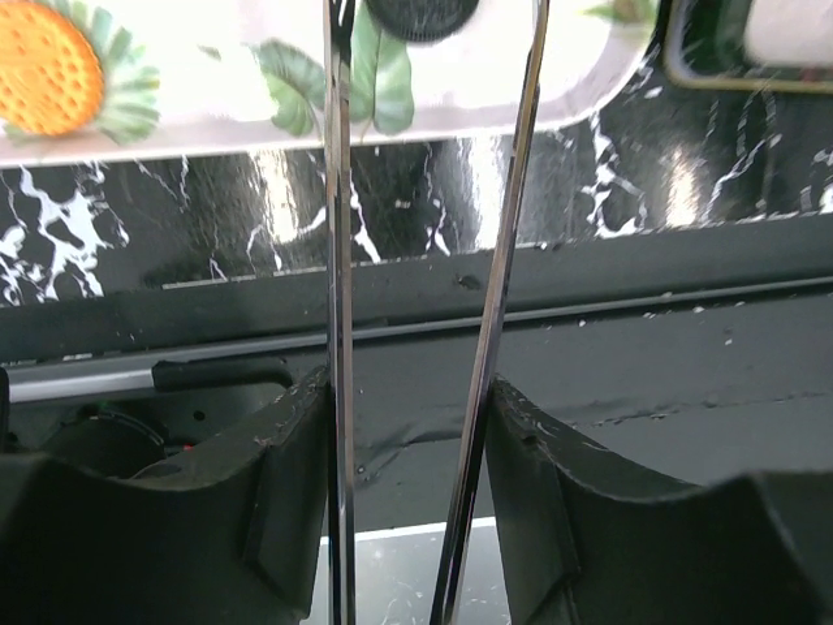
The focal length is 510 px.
Which way should the leaf-print tray seen at (215,77) be pushed to move it toward the nearest side edge of the photo, left or right?
a: left
b: right
a
Looking through the wrist camera, on which side of the gripper would you find the orange cookie seen at (50,70): right or left?
a: right
b: left
b
